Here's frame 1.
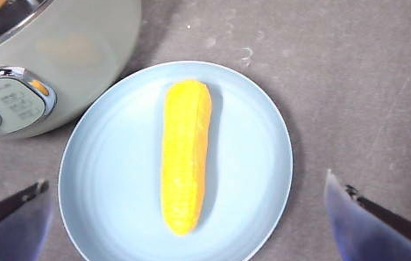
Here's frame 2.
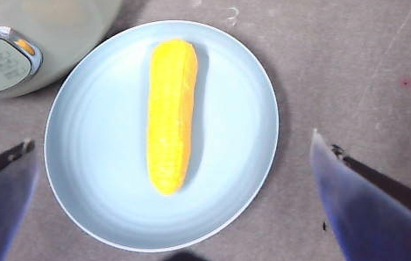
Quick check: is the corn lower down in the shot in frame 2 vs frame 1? no
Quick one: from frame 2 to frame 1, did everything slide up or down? down
